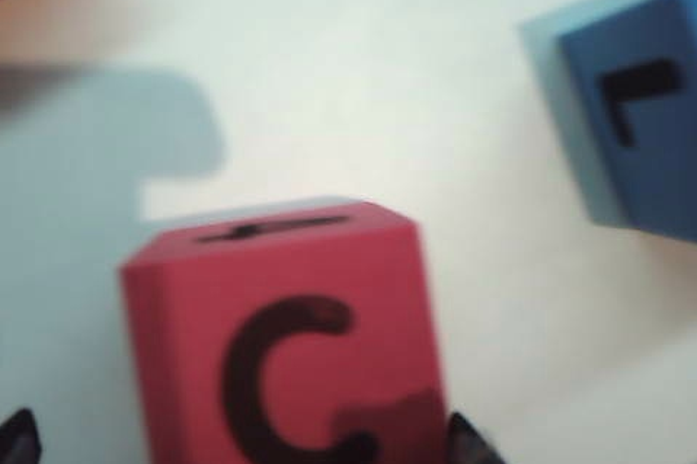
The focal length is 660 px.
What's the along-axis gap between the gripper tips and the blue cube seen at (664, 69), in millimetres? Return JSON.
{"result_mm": 55}
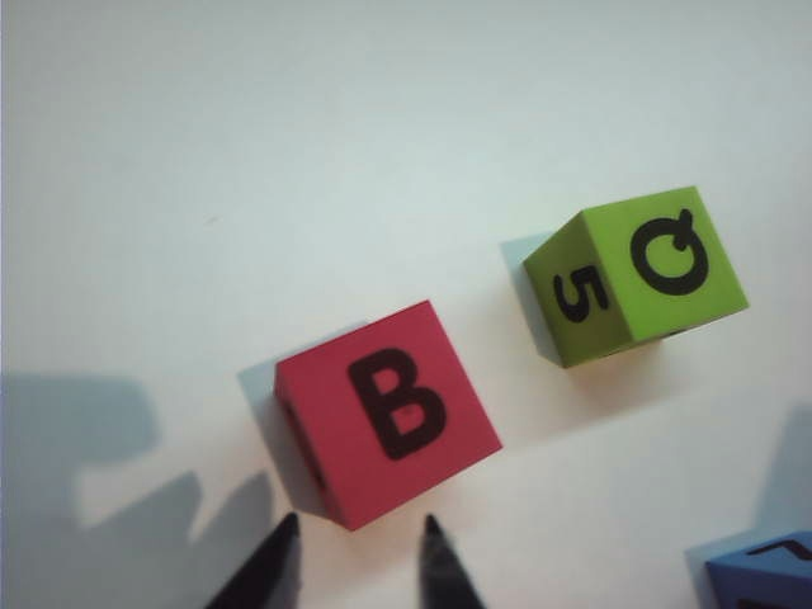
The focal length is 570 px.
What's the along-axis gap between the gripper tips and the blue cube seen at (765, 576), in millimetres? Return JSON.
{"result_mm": 66}
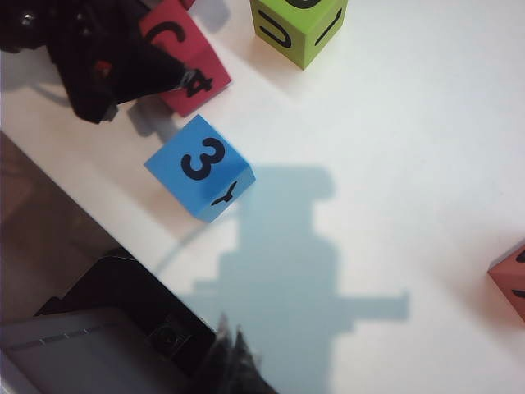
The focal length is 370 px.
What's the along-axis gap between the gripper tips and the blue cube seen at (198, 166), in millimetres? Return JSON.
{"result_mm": 156}
